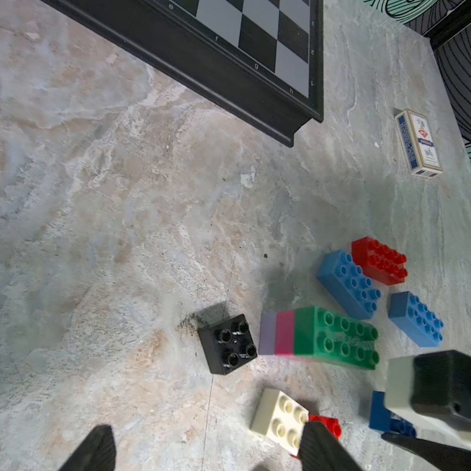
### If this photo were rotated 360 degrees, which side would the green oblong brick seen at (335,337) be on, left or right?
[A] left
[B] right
B

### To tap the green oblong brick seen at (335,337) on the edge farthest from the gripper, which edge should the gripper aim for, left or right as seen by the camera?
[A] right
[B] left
A

